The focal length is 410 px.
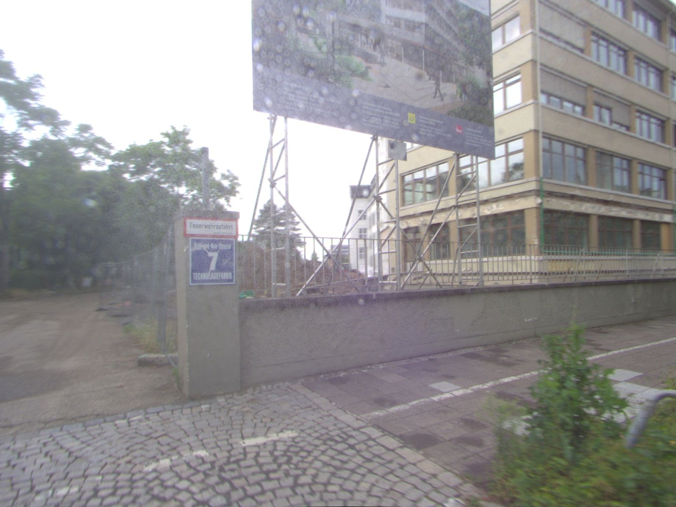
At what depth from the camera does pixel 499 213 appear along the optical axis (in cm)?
2502

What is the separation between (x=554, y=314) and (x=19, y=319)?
16.6 meters

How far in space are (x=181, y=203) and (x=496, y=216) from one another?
20.9 meters

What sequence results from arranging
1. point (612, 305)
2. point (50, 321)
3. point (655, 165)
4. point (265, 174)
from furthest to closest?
point (655, 165)
point (50, 321)
point (612, 305)
point (265, 174)

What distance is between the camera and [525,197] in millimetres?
23558

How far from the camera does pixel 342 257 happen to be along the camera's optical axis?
5.79 metres

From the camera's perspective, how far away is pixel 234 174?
30923mm

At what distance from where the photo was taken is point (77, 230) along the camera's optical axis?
35.8 meters

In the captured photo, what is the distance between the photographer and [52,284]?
3450 cm

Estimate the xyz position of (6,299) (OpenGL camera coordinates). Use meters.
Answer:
(-19.32, -2.60, -24.56)

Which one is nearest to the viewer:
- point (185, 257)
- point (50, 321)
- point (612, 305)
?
point (185, 257)

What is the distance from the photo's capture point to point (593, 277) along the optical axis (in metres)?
9.03

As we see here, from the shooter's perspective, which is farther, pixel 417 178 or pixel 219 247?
pixel 417 178

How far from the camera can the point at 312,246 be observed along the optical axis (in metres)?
5.36

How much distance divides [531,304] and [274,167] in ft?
17.1

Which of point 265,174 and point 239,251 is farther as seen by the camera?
point 265,174

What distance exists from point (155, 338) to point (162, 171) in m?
23.0

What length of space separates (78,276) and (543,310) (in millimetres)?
45523

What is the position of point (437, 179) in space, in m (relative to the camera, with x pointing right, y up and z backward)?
(7.21, 5.12, -29.79)

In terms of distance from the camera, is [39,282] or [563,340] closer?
[563,340]

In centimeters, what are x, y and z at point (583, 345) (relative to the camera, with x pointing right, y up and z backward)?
(422, -152, -702)

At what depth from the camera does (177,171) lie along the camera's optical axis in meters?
28.6

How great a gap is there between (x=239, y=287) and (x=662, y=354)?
6.46 m
